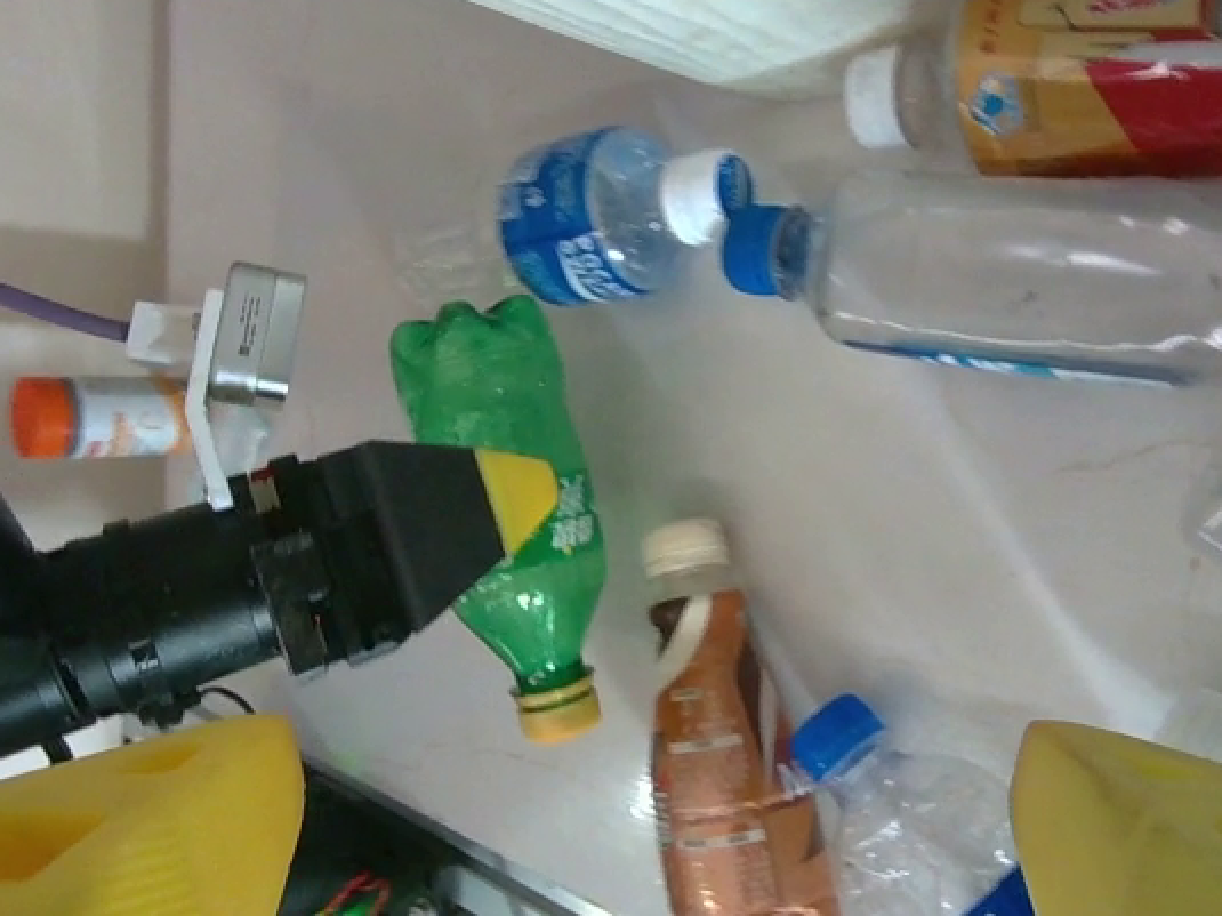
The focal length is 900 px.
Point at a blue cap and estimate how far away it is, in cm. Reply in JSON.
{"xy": [839, 736], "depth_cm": 29.2}
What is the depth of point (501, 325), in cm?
34.5
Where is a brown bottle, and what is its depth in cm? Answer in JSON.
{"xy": [748, 869], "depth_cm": 28.8}
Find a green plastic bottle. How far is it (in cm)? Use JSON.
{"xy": [478, 373], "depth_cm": 34.0}
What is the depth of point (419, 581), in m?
0.264
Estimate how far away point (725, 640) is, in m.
0.322
